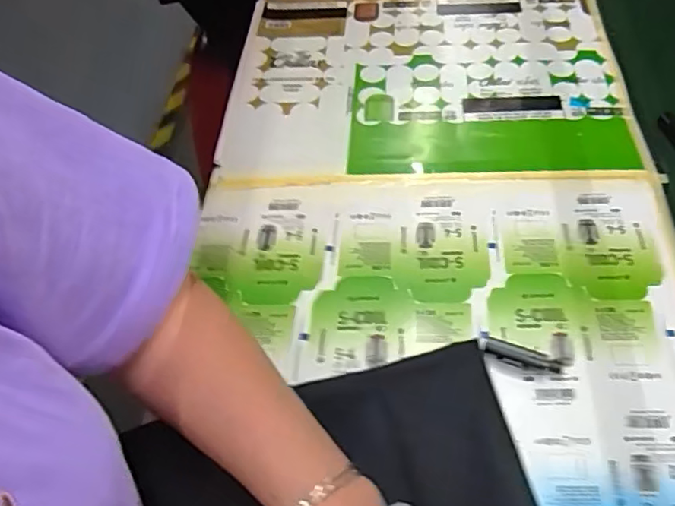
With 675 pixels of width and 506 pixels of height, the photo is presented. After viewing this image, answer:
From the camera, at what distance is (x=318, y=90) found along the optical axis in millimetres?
607

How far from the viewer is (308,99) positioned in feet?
1.980

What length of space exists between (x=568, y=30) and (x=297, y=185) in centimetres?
35.3

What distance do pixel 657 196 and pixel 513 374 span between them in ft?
0.706

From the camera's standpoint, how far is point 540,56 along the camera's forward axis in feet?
1.966

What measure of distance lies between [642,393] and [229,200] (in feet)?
1.208

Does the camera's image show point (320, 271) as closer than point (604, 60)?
Yes

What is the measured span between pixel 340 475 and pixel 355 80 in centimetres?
41.3

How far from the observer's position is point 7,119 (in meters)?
0.275

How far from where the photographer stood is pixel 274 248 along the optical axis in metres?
0.501

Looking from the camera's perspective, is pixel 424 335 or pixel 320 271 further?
pixel 320 271

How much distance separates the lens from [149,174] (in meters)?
0.355

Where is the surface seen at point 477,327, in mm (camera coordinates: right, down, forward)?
(106, 56, 438)

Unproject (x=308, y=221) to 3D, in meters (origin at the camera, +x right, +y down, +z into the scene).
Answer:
(-0.025, -0.028, 0.516)

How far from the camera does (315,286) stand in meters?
0.478

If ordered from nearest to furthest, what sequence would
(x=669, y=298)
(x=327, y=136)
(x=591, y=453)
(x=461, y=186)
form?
(x=591, y=453) → (x=669, y=298) → (x=461, y=186) → (x=327, y=136)

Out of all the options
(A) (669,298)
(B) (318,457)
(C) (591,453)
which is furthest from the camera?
(A) (669,298)

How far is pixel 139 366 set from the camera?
36.1 cm

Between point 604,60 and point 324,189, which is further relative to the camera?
point 604,60

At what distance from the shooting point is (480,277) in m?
0.460

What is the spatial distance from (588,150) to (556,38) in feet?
0.554

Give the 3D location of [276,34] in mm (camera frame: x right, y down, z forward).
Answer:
(-69, -249, 665)

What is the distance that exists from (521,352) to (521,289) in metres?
0.063
